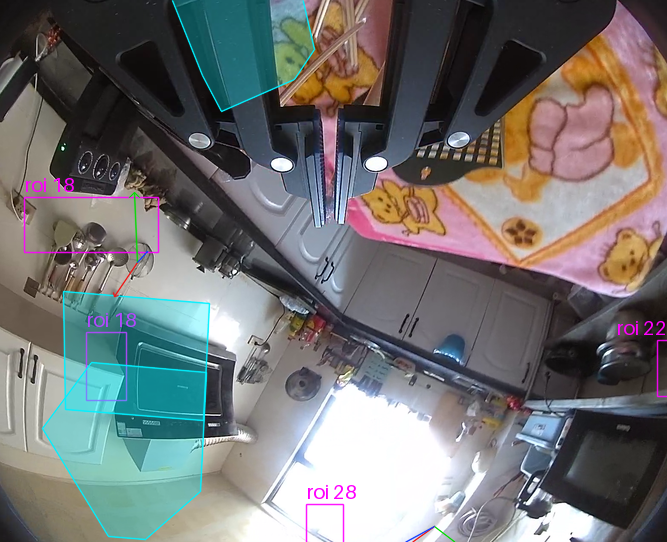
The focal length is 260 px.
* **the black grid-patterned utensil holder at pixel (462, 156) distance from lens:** 24 cm
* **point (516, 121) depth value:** 24 cm
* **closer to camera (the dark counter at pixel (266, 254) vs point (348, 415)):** The dark counter at pixel (266, 254)
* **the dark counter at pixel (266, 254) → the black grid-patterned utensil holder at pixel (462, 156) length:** 80 cm
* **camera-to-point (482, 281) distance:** 144 cm
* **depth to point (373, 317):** 158 cm
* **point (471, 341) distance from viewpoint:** 130 cm
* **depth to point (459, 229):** 53 cm
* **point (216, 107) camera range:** 6 cm
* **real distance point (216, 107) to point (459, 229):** 56 cm
